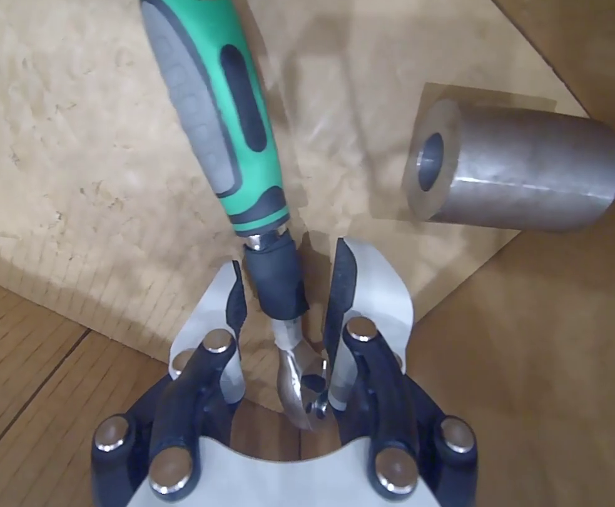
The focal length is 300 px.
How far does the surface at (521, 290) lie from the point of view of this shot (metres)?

Looks like 0.123 metres.

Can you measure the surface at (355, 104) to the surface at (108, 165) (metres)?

My estimate is 0.102 metres.

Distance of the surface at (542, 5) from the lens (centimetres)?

Approximately 8.0 centimetres.

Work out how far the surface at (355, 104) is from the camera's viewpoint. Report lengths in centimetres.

Roughly 10.9 centimetres from the viewpoint.

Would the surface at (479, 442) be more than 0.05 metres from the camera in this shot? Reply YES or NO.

YES.

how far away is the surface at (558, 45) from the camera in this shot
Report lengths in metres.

Close to 0.090 metres.

